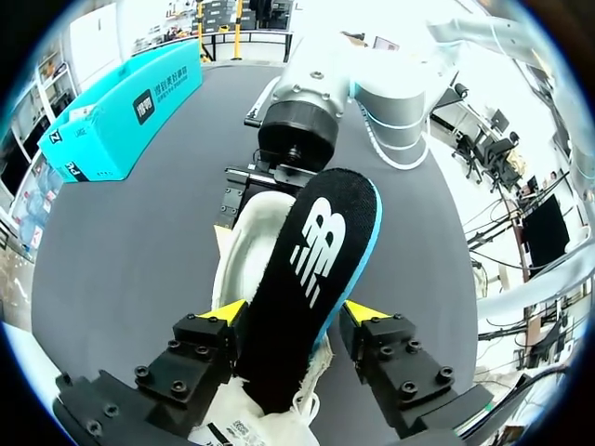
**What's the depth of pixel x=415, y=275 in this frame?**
The camera is 9.9 inches from pixel x=415, y=275.

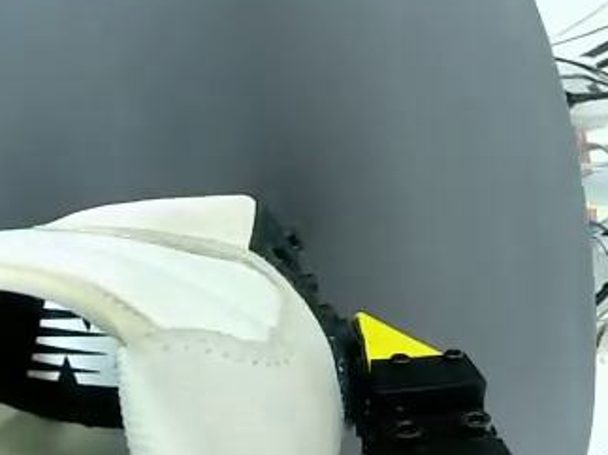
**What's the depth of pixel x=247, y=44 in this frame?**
The camera is 11.9 inches from pixel x=247, y=44.

